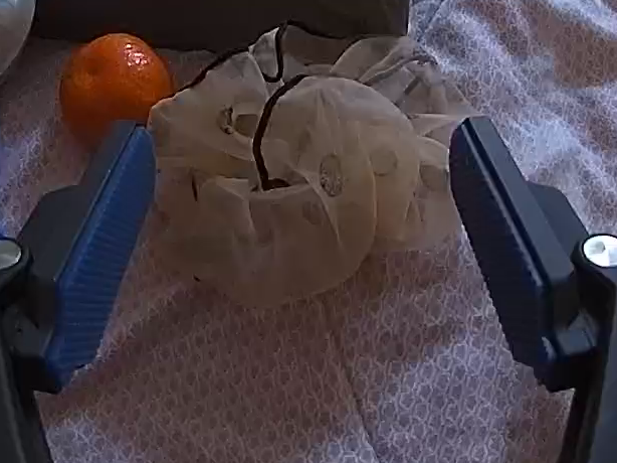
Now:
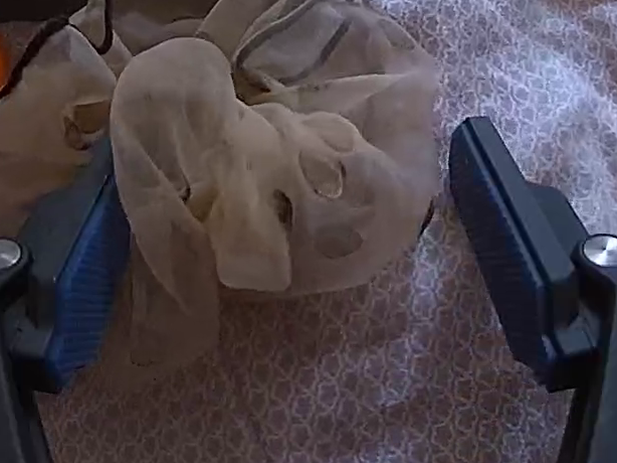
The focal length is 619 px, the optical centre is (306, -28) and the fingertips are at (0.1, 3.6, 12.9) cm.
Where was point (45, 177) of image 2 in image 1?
[217, 160]
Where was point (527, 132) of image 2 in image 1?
[531, 160]
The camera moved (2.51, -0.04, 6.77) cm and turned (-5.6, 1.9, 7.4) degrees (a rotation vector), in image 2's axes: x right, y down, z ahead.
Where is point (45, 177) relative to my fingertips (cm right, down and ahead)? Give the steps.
Same point in image 1: (217, 160)
Lens distortion: too large to triangulate
Depth by eye ≈ 11.0 cm
Right of the camera ≈ -5.2 cm
Down from the camera ≈ 4.1 cm
From the fingertips = (right, down, depth) - fingertips = (-5.2, 4.1, 11.0) - (0.1, 3.6, 12.9) = (-5.3, 0.5, -1.9) cm
Between the fingers? no
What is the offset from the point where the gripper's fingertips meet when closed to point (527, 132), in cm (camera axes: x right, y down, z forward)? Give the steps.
Same point in image 1: (531, 160)
Lens distortion: too large to triangulate
Depth by eye ≈ 12.6 cm
Right of the camera ≈ 4.8 cm
Down from the camera ≈ 3.5 cm
From the fingertips = (right, down, depth) - fingertips = (4.8, 3.5, 12.6) - (0.1, 3.6, 12.9) = (4.7, -0.1, -0.3) cm
Between the fingers? maybe
